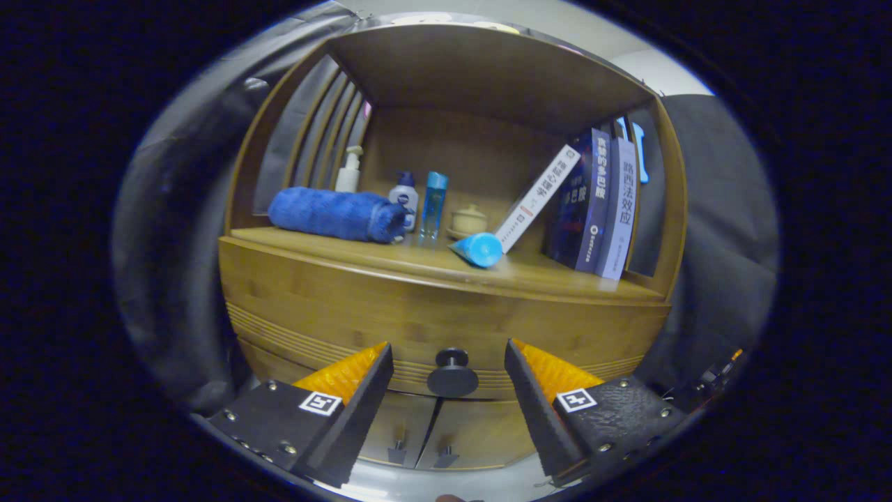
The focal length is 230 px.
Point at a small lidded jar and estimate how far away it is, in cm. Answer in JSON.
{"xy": [469, 219], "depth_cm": 40.3}
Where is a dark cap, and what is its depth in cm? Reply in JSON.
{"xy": [406, 178], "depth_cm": 42.0}
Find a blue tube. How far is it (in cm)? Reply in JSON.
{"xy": [478, 249], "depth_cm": 19.6}
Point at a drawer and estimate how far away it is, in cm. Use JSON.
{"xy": [390, 328], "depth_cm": 16.6}
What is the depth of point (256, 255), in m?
0.15
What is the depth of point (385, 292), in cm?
16.0
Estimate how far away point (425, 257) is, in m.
0.21
